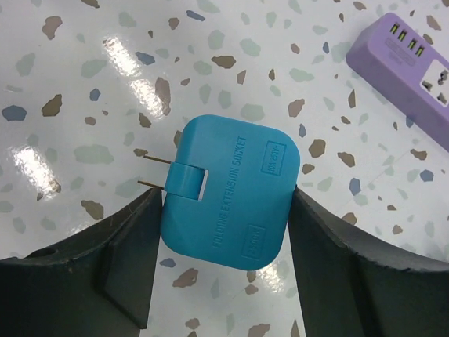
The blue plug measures 5.6 cm across.
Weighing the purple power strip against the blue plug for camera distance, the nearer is the blue plug.
